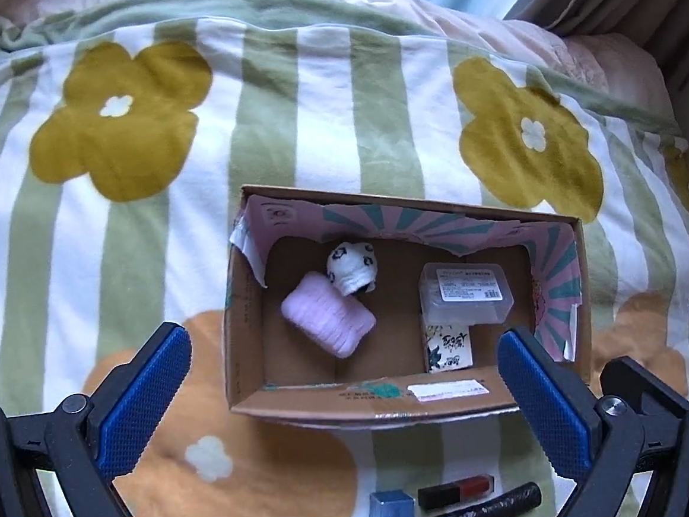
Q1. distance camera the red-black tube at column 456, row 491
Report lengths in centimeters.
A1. 27.6 centimeters

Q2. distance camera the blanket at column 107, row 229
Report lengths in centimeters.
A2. 31.1 centimeters

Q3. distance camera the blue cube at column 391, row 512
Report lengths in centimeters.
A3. 24.9 centimeters

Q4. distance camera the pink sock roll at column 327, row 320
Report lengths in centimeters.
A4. 30.0 centimeters

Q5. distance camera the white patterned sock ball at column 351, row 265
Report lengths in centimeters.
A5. 29.6 centimeters

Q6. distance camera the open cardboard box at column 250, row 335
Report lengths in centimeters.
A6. 28.2 centimeters

